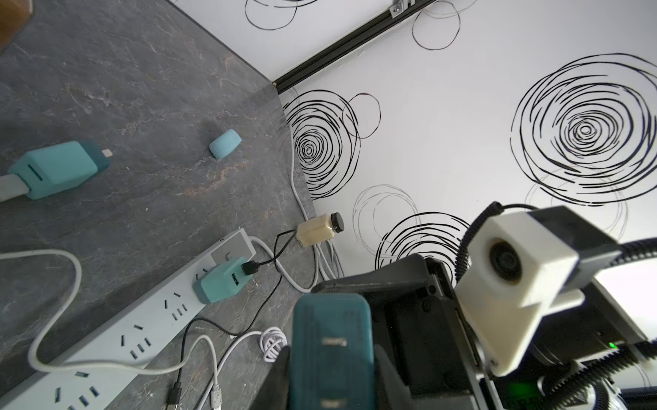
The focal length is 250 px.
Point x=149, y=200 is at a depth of 11.2 in.
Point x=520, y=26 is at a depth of 23.8 in.
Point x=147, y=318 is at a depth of 8.5 in.
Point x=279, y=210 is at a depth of 21.2 in.
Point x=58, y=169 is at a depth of 7.3 in.
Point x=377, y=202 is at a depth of 28.5 in.
